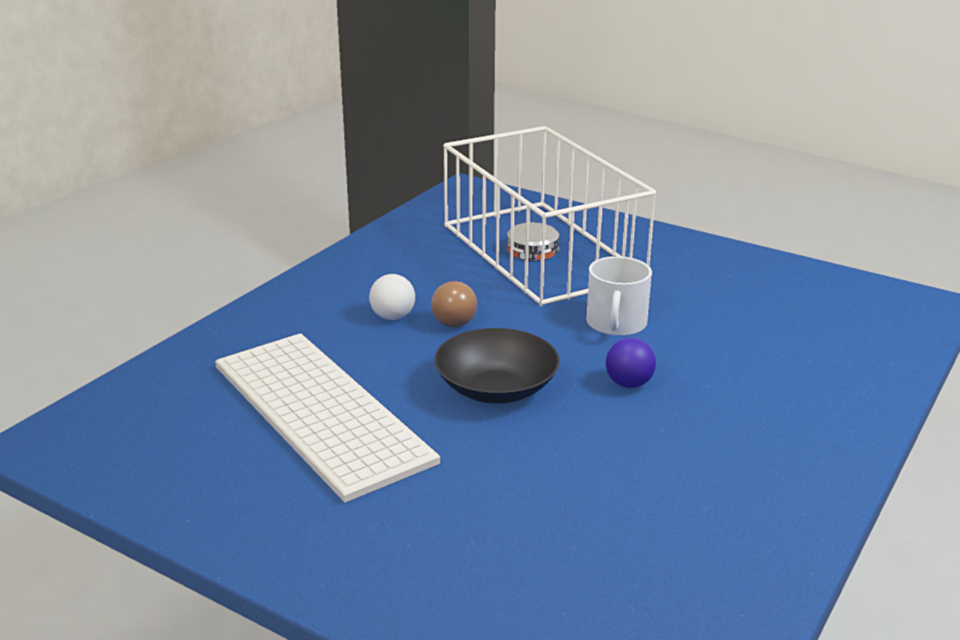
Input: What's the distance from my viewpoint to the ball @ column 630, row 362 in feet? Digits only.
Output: 4.7
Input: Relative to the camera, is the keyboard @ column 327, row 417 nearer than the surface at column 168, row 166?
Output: yes
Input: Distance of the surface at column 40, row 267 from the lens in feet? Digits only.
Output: 11.3
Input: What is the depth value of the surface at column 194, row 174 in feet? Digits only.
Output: 13.5
